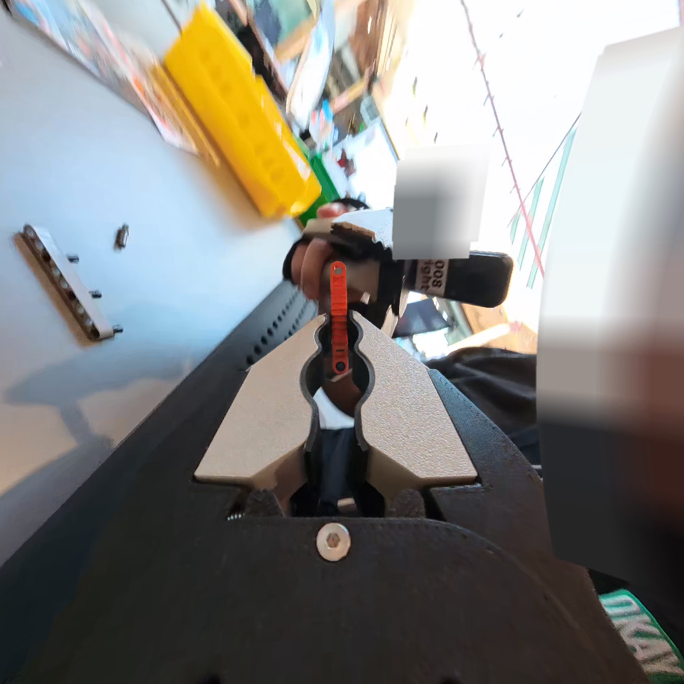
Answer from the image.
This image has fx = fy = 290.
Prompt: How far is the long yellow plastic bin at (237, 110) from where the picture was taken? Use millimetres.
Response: It's roughly 466 mm from the lens.

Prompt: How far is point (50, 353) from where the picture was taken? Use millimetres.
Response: It's roughly 144 mm from the lens.

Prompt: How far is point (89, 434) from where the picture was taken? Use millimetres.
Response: It's roughly 144 mm from the lens.

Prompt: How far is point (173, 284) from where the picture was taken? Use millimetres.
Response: It's roughly 245 mm from the lens.

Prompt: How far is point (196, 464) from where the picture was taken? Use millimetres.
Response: It's roughly 67 mm from the lens.

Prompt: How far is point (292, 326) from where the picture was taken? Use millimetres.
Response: It's roughly 384 mm from the lens.

